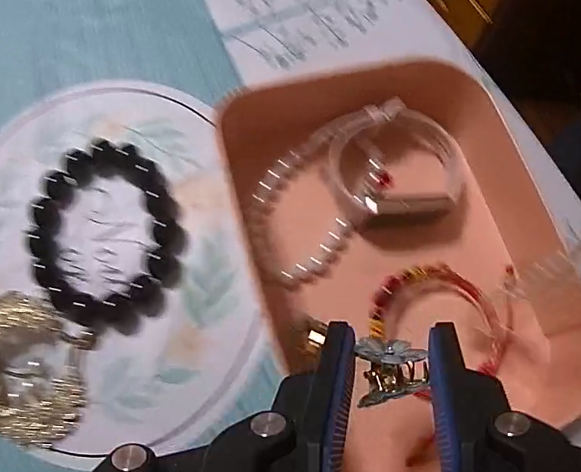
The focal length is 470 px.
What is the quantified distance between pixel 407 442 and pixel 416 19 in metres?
0.255

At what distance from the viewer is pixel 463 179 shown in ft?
0.772

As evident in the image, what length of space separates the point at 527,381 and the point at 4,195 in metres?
0.299

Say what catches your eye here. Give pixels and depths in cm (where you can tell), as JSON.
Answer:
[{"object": "pink tray", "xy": [466, 105], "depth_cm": 21.8}, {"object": "small flower hair clip", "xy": [392, 375], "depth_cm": 13.3}, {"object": "black bead bracelet", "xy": [102, 232]}]

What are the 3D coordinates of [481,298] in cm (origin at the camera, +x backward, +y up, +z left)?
(-21.0, -3.1, -9.1)

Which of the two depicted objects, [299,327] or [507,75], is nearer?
[299,327]

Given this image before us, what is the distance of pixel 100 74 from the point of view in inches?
10.17

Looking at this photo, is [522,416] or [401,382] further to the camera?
[401,382]

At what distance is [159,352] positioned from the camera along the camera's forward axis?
0.208 meters

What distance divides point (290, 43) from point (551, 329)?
22.0 cm

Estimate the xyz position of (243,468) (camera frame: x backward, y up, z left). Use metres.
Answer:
(-0.073, -0.040, 0.010)

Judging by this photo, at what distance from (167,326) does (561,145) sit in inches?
39.22

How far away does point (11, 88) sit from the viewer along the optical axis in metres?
0.256

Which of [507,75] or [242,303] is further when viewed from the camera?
[507,75]

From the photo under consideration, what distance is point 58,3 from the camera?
280mm

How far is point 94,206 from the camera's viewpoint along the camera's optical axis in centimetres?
23.0

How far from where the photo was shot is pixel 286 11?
0.903 ft

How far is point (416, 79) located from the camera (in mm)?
216
